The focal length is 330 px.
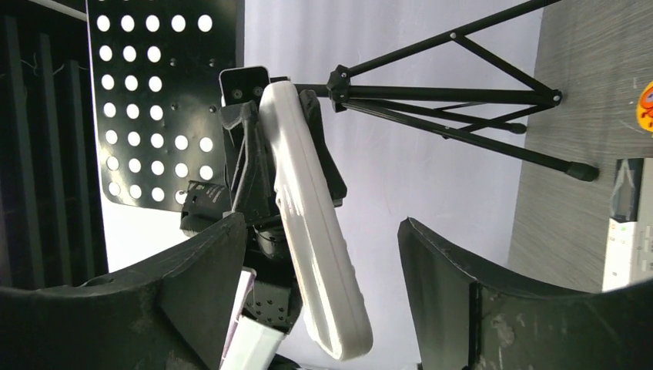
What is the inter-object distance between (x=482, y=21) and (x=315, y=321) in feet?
1.420

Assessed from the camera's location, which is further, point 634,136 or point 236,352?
point 236,352

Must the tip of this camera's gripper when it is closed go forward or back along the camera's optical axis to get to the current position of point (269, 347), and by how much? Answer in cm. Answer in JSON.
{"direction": "forward", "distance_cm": 21.9}

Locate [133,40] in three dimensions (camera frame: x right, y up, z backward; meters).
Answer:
(-0.292, 0.218, -0.494)

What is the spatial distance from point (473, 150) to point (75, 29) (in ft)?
6.092

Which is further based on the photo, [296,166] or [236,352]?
[236,352]

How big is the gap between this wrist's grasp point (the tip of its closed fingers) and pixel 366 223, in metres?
0.592

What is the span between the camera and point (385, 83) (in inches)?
25.99

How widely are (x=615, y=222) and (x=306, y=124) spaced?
0.289 meters

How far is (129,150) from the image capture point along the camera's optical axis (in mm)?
533

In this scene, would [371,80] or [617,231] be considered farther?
[371,80]

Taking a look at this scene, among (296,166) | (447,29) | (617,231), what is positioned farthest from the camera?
(447,29)

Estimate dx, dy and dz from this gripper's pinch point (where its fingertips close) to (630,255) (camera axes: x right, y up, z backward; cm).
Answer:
(24.4, -3.8, -11.4)

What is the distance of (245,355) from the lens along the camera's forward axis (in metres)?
0.384

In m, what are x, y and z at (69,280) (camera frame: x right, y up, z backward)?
(-1.404, -0.510, -1.787)

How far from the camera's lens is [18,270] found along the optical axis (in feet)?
5.117

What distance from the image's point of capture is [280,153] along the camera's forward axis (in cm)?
15.3

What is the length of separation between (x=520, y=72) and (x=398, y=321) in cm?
57.6

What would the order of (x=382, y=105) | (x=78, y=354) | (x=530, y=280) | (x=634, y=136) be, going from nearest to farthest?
(x=78, y=354)
(x=530, y=280)
(x=634, y=136)
(x=382, y=105)

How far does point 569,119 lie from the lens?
0.413m

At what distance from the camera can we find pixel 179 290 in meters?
0.083

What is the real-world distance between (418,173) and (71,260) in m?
1.966

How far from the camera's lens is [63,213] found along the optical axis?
1.636 m

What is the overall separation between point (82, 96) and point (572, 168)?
6.602 ft

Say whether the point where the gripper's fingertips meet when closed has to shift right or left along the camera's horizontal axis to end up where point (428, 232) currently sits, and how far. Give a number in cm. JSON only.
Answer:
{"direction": "right", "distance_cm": 3.9}

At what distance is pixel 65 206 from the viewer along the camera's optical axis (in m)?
1.710

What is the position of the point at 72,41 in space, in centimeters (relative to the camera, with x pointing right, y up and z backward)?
(-121.2, 68.6, -156.1)
